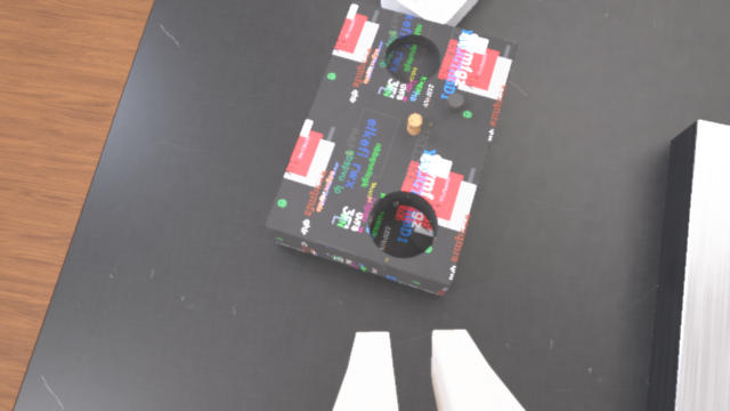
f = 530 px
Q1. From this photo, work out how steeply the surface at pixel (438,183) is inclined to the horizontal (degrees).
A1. 0 degrees

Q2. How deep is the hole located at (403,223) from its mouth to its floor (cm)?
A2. 2.6 cm

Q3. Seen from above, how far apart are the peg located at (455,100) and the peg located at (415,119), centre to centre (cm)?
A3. 2.6 cm

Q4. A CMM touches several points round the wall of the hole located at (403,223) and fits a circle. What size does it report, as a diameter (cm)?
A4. 3.6 cm

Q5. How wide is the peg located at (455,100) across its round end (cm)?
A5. 0.9 cm

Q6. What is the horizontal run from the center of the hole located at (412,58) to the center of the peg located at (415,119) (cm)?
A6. 4.4 cm

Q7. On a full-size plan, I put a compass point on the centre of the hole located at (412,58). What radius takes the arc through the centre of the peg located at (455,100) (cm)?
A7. 3.7 cm

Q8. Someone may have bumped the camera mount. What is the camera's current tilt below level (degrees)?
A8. 73 degrees

